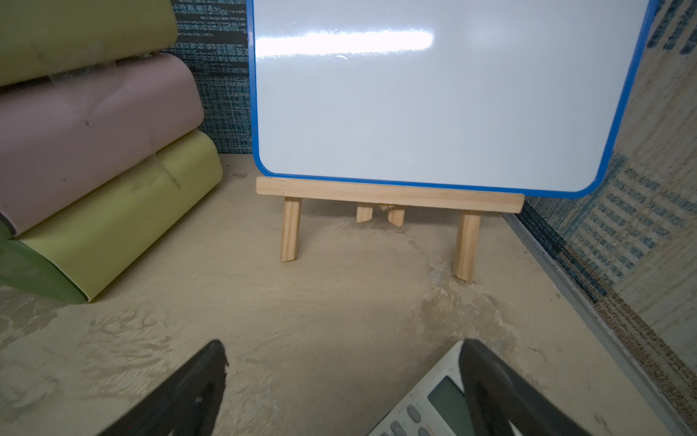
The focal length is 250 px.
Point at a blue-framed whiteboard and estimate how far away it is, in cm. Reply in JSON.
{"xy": [434, 95], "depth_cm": 19.8}
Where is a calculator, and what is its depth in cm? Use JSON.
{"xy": [426, 408], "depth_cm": 16.0}
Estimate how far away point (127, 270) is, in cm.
24.7
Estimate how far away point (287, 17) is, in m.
0.192
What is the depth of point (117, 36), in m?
0.194
